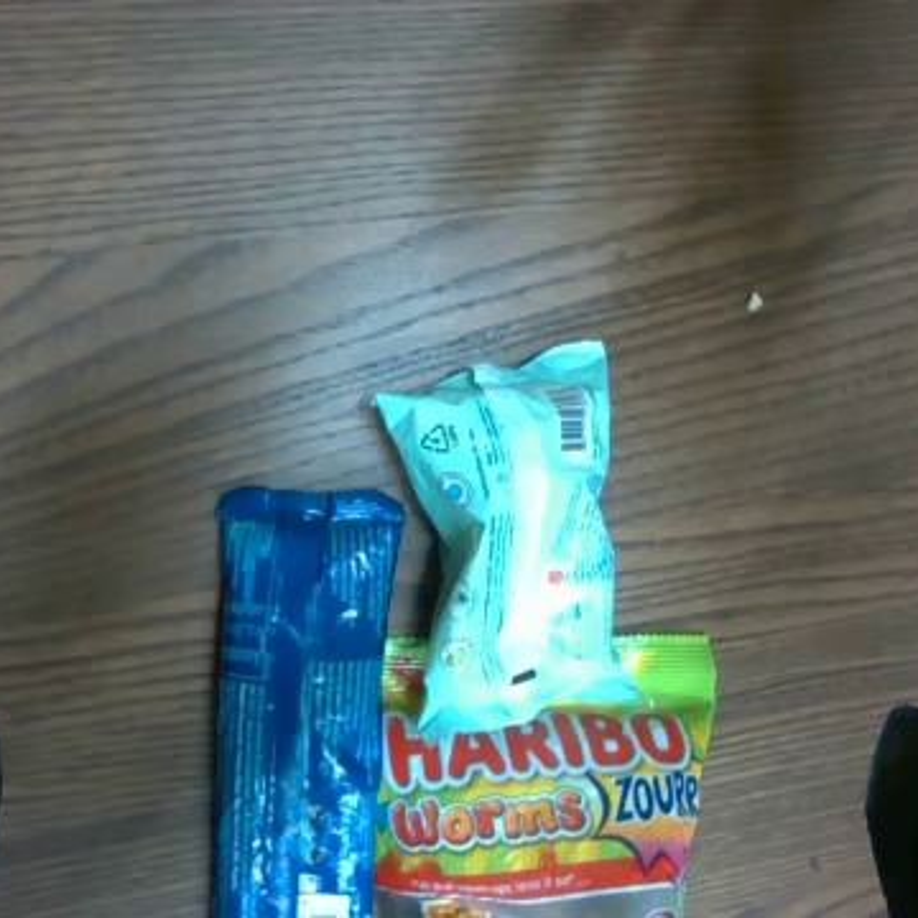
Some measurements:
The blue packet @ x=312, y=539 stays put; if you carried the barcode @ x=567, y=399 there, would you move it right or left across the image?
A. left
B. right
A.
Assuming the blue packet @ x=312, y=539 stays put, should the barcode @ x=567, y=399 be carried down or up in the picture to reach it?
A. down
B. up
A.
